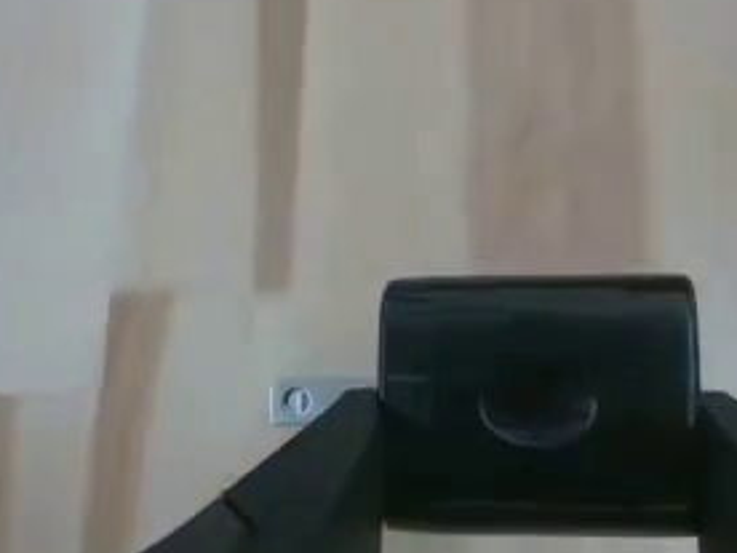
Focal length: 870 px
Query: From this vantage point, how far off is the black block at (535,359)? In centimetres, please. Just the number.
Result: 10.2
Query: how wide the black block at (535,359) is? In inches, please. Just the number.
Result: 1.5
